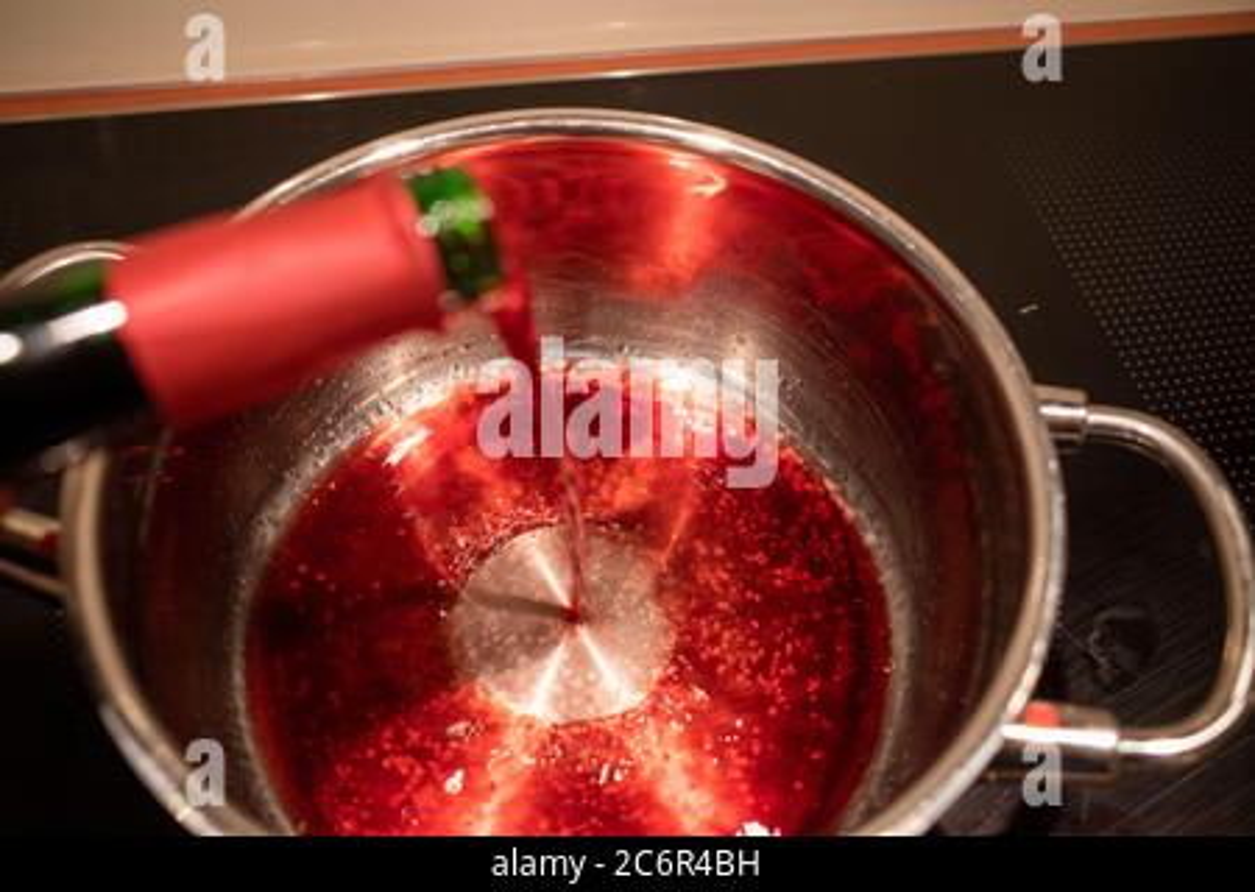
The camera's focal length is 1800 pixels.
Query: The red wine in pot: how long, in centimeters? Number only.
Result: 15.6
Query: Is the red wine in pot or is the bottle neck located at [458, 229] the farther one from the camera?
Result: red wine in pot
Query: distance camera the pouring wine stream
I need it in centimeters. Number only.
Result: 39.5
